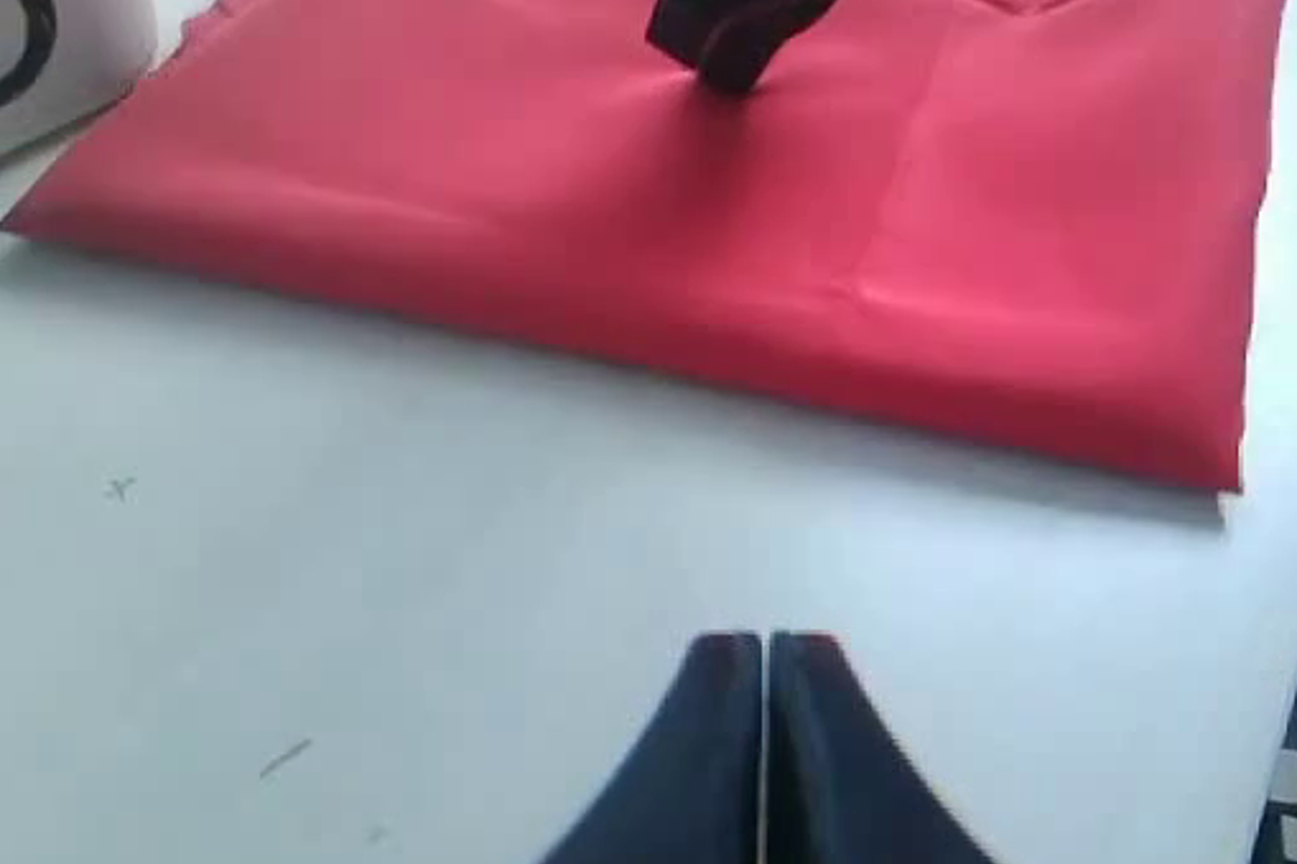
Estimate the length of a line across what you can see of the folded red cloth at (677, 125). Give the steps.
Actual span ≈ 40.0 cm
Opposite edges: (173, 55), (1258, 206)
Span in the image = √((1258 − 173)² + (206 − 55)²) = 1095 px
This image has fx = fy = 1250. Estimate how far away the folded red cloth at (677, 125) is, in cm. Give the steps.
Distance = focal length × actual span / span in the image = 1250 × 40.0 / 1095 = 45.7 cm
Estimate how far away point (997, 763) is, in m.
0.32
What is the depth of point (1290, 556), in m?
0.37
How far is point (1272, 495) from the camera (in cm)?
38.5
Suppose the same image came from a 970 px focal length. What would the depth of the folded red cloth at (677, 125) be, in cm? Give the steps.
Distance = focal length × actual span / span in the image = 970 × 40.0 / 1095 = 35.4 cm
